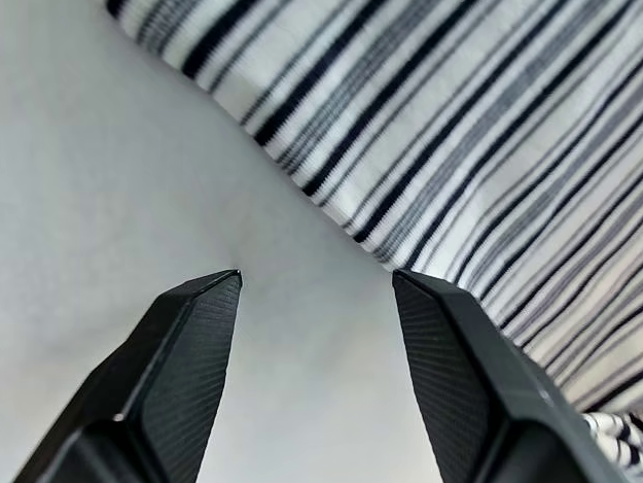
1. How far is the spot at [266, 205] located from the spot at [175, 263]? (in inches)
1.3 inches
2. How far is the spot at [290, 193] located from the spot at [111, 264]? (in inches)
2.2 inches
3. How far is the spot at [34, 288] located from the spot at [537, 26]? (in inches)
6.3 inches
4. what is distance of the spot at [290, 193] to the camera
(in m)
0.095 metres
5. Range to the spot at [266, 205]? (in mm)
96 millimetres
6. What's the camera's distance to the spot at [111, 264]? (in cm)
9.2 centimetres
